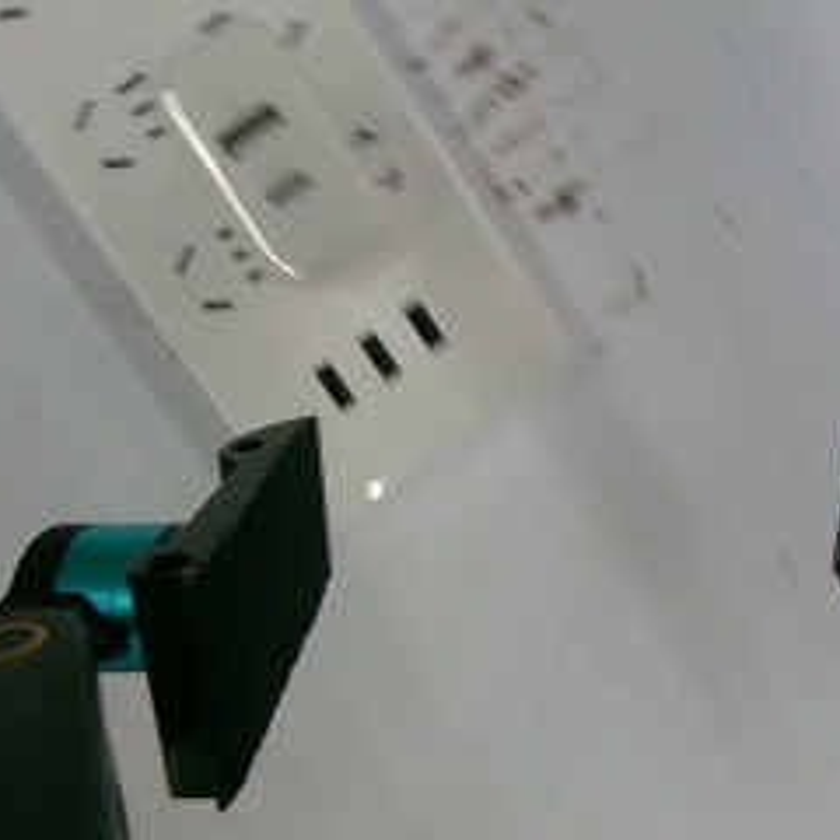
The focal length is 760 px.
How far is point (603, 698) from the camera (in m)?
0.241
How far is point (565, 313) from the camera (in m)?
0.222
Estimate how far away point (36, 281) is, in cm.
21.6
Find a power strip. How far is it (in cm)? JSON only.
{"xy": [229, 138], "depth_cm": 18.4}
